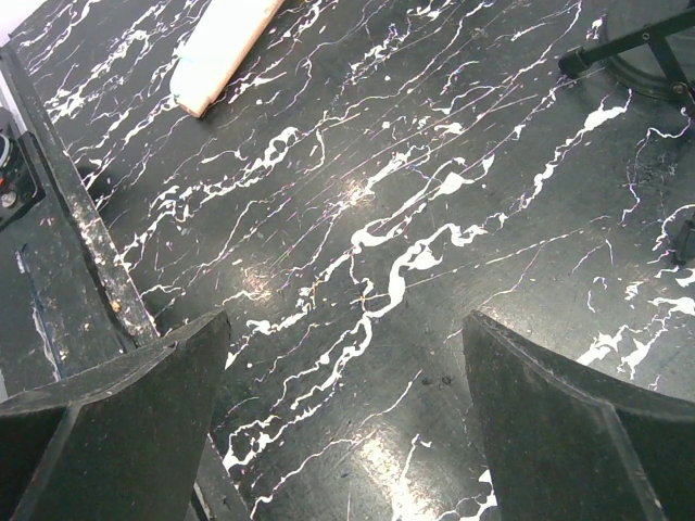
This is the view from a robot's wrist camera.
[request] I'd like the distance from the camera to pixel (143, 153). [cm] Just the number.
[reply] 43.8
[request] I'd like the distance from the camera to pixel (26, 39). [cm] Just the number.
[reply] 61.0
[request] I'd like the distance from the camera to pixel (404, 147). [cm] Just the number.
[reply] 33.6
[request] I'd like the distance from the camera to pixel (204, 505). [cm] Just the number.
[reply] 29.5
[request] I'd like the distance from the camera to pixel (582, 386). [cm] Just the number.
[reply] 8.1
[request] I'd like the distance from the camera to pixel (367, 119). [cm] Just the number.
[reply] 35.7
